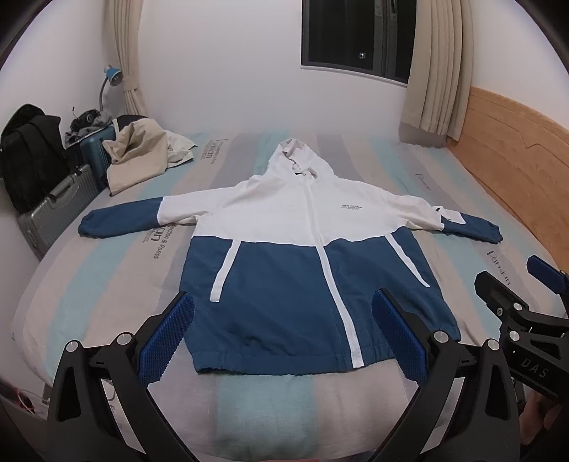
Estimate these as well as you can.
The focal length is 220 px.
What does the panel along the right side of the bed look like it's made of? Wood
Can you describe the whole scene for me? A white and navy zip-up jacket is spread out on a bed with a striped cover, with its sleeves stretched to either side. Black gripper parts with blue pads reach in from the bottom of the view. Behind the bed are a dark window with beige curtains, and some clothes and luggage are piled on the left.
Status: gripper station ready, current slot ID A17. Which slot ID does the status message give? A17
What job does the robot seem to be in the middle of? Handling or folding a jacket
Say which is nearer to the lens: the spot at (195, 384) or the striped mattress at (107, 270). the spot at (195, 384)
